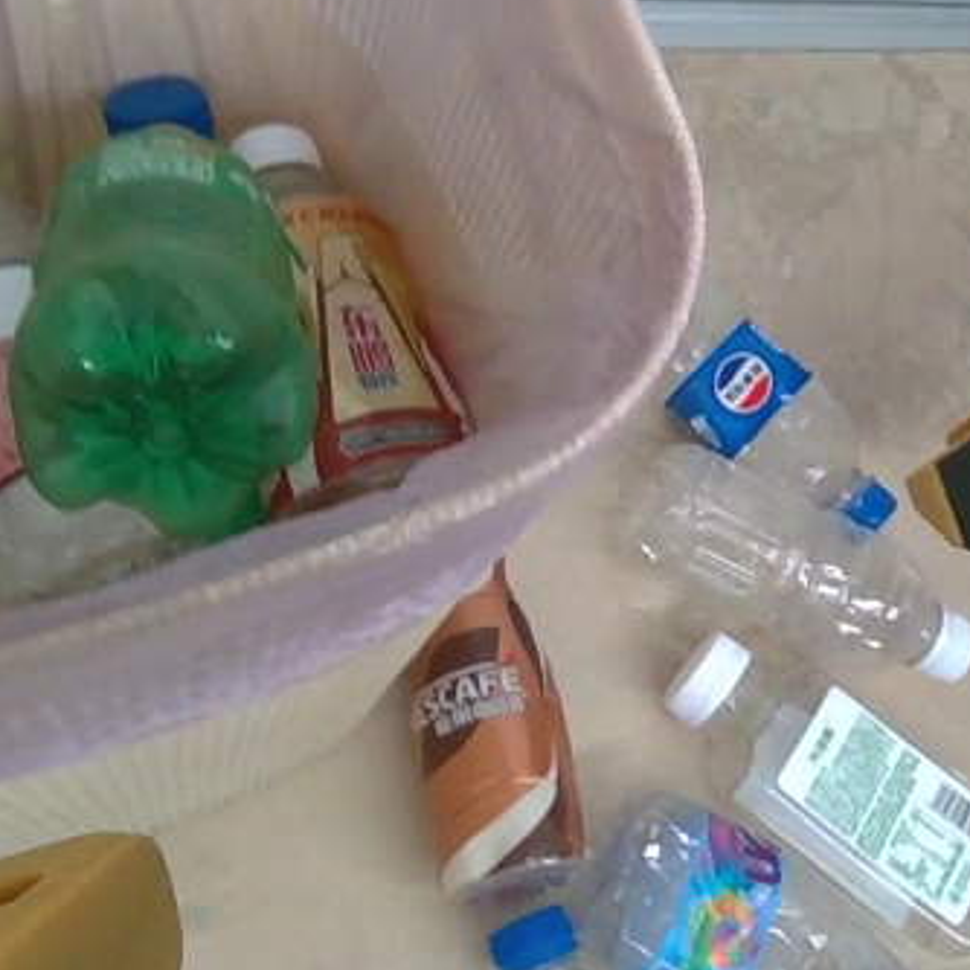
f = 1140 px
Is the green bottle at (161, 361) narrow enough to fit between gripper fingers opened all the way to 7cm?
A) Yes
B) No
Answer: A
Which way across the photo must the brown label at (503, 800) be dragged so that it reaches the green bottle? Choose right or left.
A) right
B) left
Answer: B
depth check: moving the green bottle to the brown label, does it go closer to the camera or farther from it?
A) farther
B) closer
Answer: A
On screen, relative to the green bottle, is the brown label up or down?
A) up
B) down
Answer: B
